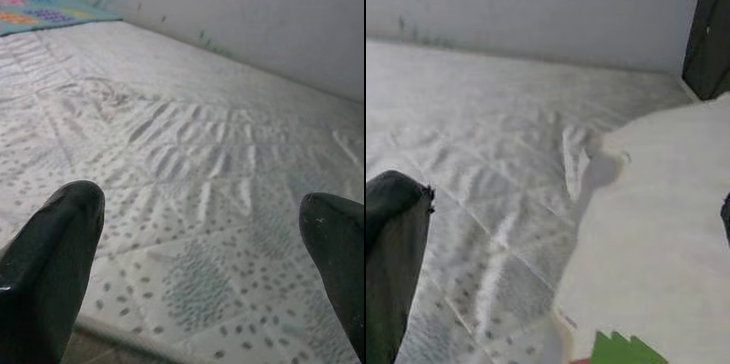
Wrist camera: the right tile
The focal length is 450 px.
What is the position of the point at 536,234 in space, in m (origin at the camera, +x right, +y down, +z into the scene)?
(-0.013, 0.061, 0.525)

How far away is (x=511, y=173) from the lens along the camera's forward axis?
2.148 feet

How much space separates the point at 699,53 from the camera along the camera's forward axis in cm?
113.5

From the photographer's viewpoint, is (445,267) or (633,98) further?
(633,98)

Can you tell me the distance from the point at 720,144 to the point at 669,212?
3.84 inches

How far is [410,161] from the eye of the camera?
652 millimetres

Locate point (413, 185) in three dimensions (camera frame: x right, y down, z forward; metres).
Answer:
(-0.027, 0.001, 0.089)

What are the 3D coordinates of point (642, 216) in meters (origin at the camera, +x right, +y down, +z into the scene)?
(0.066, 0.024, 0.316)

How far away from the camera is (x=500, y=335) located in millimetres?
385

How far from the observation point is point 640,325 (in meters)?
0.24

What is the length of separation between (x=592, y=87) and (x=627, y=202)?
803 mm

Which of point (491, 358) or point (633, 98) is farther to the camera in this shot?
point (633, 98)

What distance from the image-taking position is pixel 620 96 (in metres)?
1.05

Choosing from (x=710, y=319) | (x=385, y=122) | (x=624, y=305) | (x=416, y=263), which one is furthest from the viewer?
(x=385, y=122)

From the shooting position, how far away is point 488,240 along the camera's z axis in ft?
1.65

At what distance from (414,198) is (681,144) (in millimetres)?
337

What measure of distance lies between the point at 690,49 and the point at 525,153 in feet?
2.39

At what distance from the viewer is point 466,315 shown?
1.308ft

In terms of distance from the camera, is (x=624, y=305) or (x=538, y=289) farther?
(x=538, y=289)

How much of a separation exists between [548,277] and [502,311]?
6.8cm

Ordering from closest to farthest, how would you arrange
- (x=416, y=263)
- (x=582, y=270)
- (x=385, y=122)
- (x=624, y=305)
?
(x=416, y=263), (x=624, y=305), (x=582, y=270), (x=385, y=122)

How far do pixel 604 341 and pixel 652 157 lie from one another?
19.3cm

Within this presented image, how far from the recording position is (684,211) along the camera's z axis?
29.7 cm
